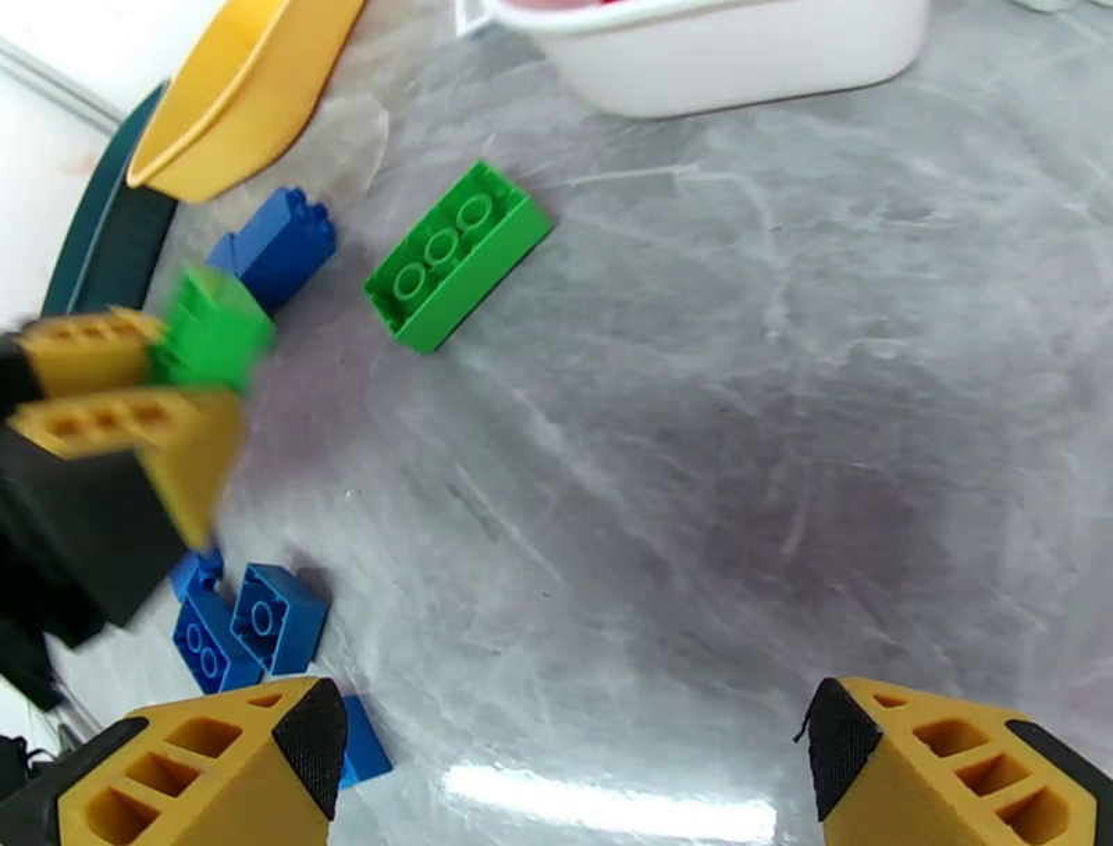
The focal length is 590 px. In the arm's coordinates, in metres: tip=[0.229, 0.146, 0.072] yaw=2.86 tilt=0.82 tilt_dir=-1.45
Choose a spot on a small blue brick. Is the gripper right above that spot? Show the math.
Small blue brick: pixel (365, 759)
Where the gripper would land: (676, 664)
Offset right in the picture ~ -0.105 m
Offset up in the picture ~ -0.042 m
Picture right, in the arm's axes = (cos(yaw), sin(yaw)) = (cos(2.86), sin(2.86)) = (-0.961, 0.278)
Picture up, in the arm's axes = (-sin(yaw), cos(yaw)) = (-0.278, -0.961)
Move = offset right * picture right + offset up * picture up = -0.105 * (-0.961, 0.278) + (-0.042) * (-0.278, -0.961) = (0.113, 0.011) m
Goal = tip + move = (0.229, 0.146) + (0.113, 0.011) = (0.342, 0.157) m
Distance to move = sqrt(0.113**2 + 0.011**2) = 0.114 m
Lined up (within 0.02 m)? 0.114 >= 0.02, so no
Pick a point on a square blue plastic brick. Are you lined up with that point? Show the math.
Square blue plastic brick: pixel (280, 615)
Where the gripper would land: (676, 664)
Offset right in the picture ~ -0.142 m
Offset up in the picture ~ 0.007 m
Picture right, in the arm's axes = (cos(yaw), sin(yaw)) = (cos(2.86), sin(2.86)) = (-0.961, 0.278)
Picture up, in the arm's axes = (-sin(yaw), cos(yaw)) = (-0.278, -0.961)
Move = offset right * picture right + offset up * picture up = -0.142 * (-0.961, 0.278) + 0.007 * (-0.278, -0.961) = (0.135, -0.046) m
Goal = tip + move = (0.229, 0.146) + (0.135, -0.046) = (0.364, 0.100) m
Distance to move = sqrt(0.135**2 + (-0.046)**2) = 0.143 m
Lined up (within 0.02 m)? 0.143 >= 0.02, so no
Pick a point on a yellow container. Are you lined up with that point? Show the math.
Yellow container: pixel (241, 98)
Where the gripper would land: (676, 664)
Offset right in the picture ~ -0.197 m
Offset up in the picture ~ 0.260 m
Picture right, in the arm's axes = (cos(yaw), sin(yaw)) = (cos(2.86), sin(2.86)) = (-0.961, 0.278)
Picture up, in the arm's axes = (-sin(yaw), cos(yaw)) = (-0.278, -0.961)
Move = offset right * picture right + offset up * picture up = -0.197 * (-0.961, 0.278) + 0.260 * (-0.278, -0.961) = (0.117, -0.305) m
Goal = tip + move = (0.229, 0.146) + (0.117, -0.305) = (0.346, -0.159) m
Distance to move = sqrt(0.117**2 + (-0.305)**2) = 0.327 m
Lined up (within 0.02 m)? 0.327 >= 0.02, so no
